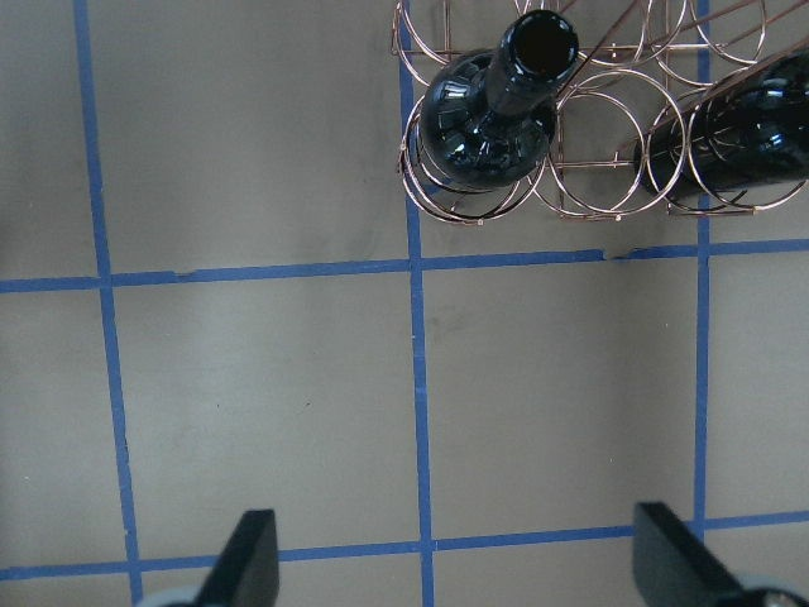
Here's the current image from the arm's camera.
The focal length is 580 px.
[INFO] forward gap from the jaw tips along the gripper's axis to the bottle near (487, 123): 0.13 meters.
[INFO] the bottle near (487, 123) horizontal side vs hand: Right.
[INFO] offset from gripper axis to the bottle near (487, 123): Right 0.03 meters / up 0.13 meters.
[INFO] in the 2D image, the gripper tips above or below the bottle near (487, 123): Below.
